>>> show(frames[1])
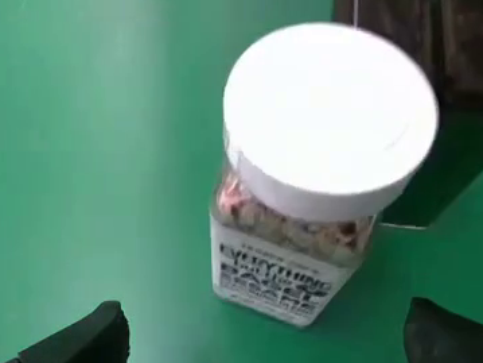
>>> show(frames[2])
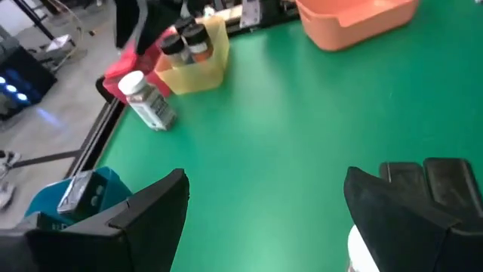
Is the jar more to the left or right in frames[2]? left
